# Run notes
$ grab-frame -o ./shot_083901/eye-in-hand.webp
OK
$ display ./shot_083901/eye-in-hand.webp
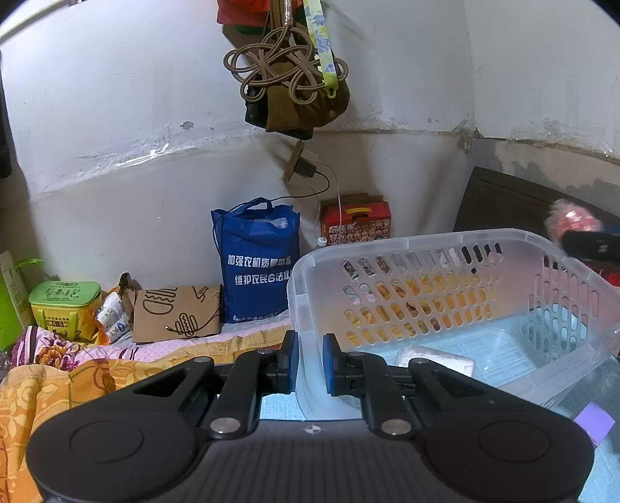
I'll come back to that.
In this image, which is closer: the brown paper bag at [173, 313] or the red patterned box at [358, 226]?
The brown paper bag
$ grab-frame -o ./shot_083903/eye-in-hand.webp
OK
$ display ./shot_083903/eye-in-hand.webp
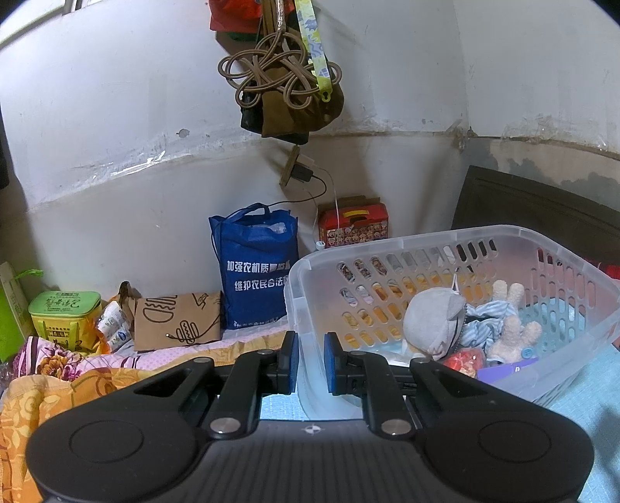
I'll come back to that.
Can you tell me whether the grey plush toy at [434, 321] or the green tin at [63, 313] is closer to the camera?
The grey plush toy
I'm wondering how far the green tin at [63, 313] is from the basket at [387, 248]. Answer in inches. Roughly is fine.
37 inches
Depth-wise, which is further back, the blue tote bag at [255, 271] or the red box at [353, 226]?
The red box
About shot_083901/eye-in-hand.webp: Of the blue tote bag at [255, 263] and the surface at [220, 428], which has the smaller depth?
The surface at [220, 428]
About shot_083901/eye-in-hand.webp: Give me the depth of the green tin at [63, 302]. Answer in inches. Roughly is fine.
26 inches
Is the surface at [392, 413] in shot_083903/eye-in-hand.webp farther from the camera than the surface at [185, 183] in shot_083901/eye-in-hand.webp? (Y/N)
N
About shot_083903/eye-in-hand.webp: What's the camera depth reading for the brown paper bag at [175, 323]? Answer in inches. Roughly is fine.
34 inches
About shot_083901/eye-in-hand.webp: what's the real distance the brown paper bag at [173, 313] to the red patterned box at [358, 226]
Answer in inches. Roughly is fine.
28 inches
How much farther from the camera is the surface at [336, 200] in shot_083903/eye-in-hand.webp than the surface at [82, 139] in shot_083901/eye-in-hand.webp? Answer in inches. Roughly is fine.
16 inches
